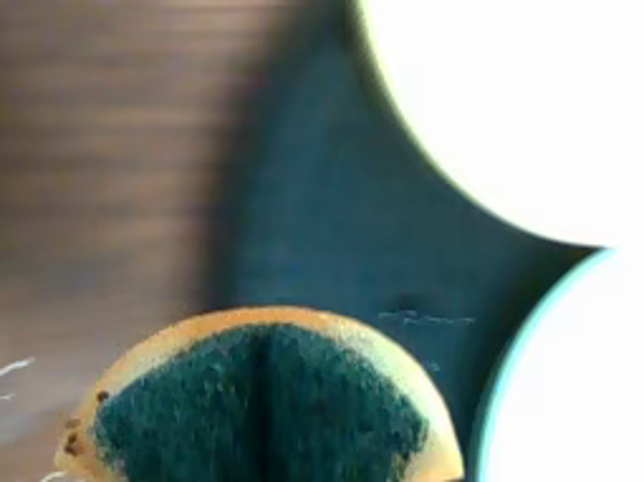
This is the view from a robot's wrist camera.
Question: depth of the tray at (x=309, y=193)
I need it in cm. Roughly is fine.
Answer: 26 centimeters

Question: What's the distance to the yellow-and-green sponge at (x=258, y=435) from the camera position in cm? Roughly is fine.
Answer: 7 centimeters

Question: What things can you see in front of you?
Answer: I can see a fuzzy dark green object with an orange edge, two bright white rounded objects, and a dark, curved-edged item next to a brown surface.

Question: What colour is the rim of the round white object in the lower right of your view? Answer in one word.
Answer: Turquoise

Question: What distance is there between the tray at (x=309, y=193) and the spot at pixel (x=518, y=8) in cm? Roughly is fine.
Answer: 11 centimeters

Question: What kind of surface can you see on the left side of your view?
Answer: It is a brown surface that looks like wood grain.

